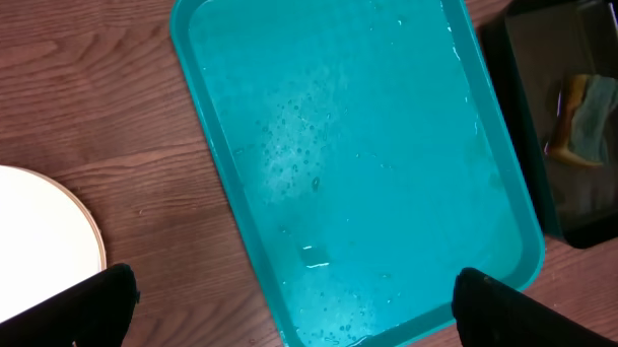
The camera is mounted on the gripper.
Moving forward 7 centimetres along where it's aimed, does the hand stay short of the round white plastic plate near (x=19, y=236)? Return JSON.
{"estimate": true}

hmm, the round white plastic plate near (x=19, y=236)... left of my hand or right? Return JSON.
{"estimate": "left"}

